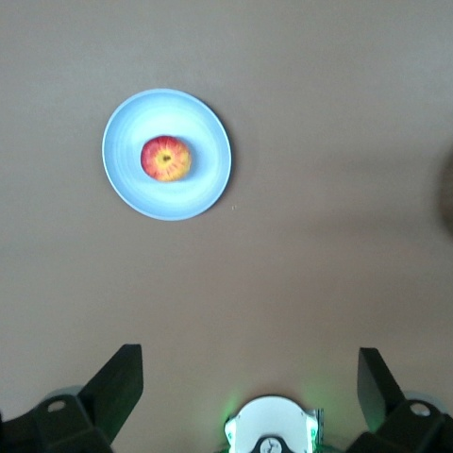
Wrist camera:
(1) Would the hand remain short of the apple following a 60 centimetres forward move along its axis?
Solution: no
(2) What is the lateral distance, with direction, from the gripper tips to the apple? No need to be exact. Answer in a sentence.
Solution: The off-center distance of the apple from the gripper centerline is 15 centimetres left.
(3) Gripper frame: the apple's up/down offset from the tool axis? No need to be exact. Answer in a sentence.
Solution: In the wrist camera image, the vertical offset of the apple from the gripper's pointing line is 14 centimetres up.
